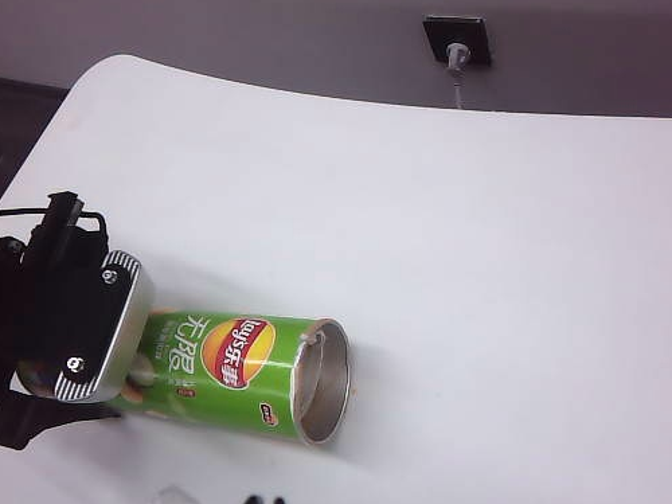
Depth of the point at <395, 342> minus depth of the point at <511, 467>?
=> 56 millimetres
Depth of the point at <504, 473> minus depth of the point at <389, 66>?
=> -715 millimetres
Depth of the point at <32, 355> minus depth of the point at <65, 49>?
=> -1243 millimetres
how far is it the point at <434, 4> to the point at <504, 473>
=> 722 millimetres
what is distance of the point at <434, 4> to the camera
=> 871 millimetres
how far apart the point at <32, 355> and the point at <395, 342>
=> 202 millimetres
